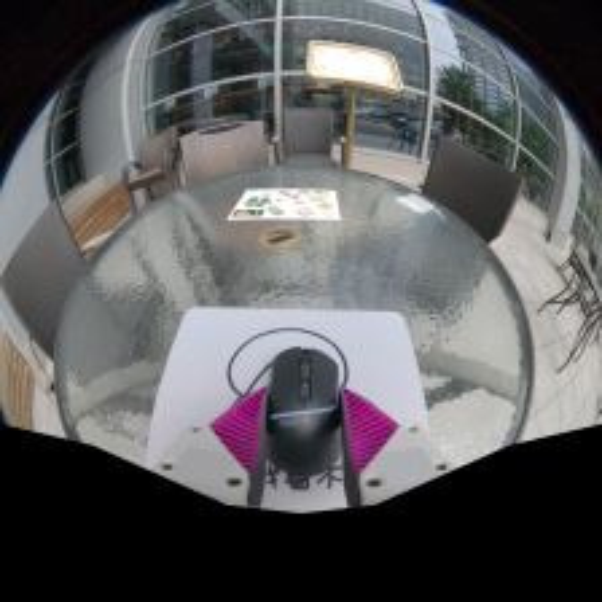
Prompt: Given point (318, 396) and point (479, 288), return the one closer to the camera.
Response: point (318, 396)

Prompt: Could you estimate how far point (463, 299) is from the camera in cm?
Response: 28.7 cm

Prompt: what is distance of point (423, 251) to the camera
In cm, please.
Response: 36.0 cm

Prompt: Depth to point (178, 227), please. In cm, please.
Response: 41.8 cm

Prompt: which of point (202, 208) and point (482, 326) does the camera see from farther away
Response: point (202, 208)

